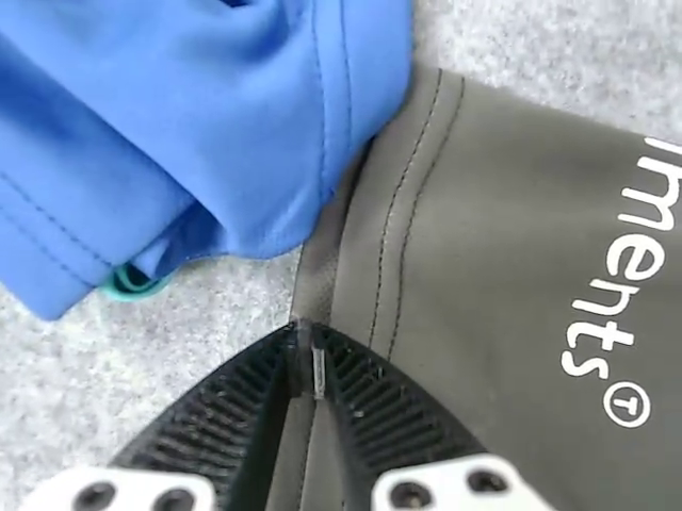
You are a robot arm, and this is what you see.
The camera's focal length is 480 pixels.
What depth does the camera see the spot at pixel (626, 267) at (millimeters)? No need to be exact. 126 millimeters.
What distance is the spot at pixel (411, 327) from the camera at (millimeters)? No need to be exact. 128 millimeters.
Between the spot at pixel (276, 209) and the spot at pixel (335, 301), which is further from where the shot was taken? The spot at pixel (335, 301).
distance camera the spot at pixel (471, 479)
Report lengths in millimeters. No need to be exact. 75 millimeters.
